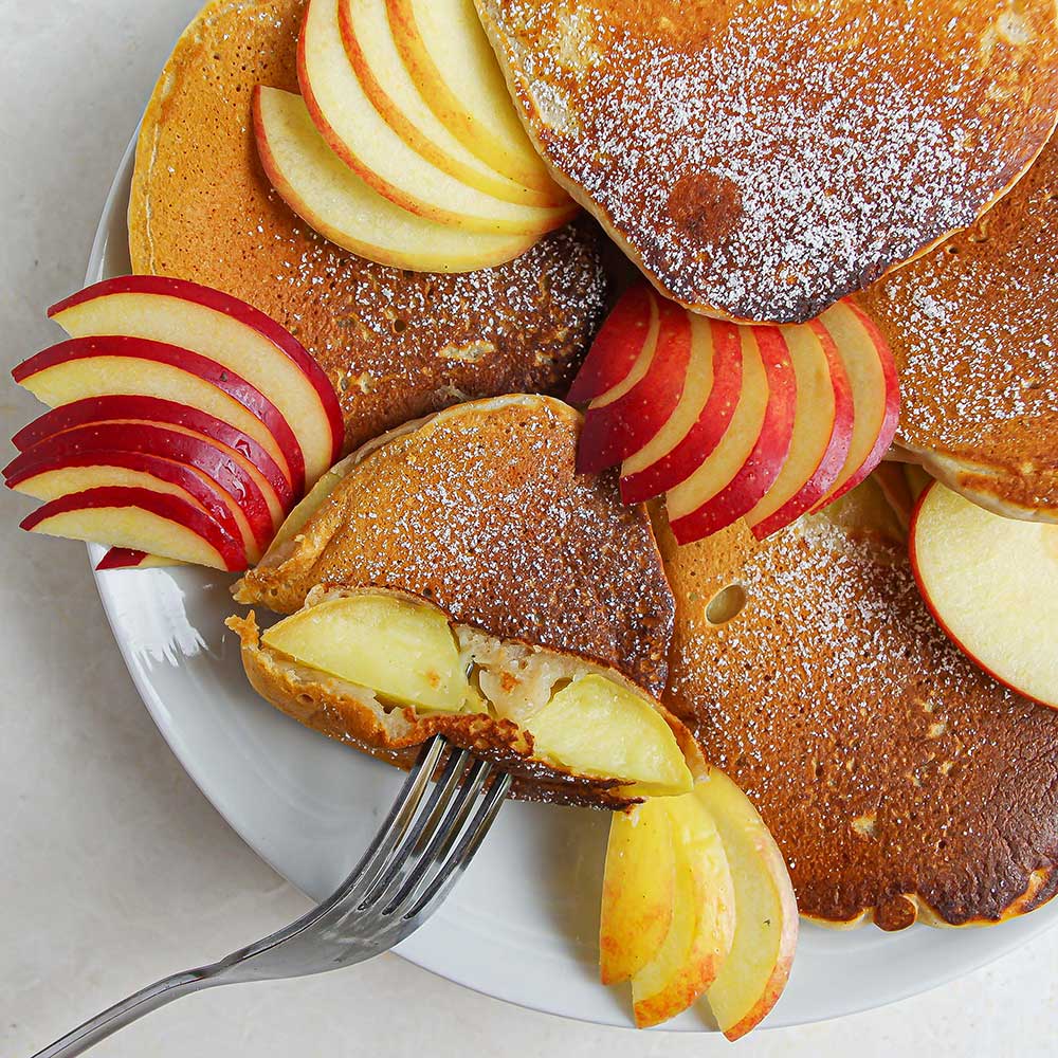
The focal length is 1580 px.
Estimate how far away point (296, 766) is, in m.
0.34
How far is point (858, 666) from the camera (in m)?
0.35
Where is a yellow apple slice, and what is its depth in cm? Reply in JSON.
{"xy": [358, 200], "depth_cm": 32.5}
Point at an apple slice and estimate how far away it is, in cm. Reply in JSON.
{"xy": [221, 345], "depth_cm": 32.0}
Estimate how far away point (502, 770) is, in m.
0.33
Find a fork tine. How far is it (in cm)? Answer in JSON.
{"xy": [418, 827], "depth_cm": 32.7}
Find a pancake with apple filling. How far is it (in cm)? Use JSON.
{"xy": [464, 699], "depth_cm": 32.1}
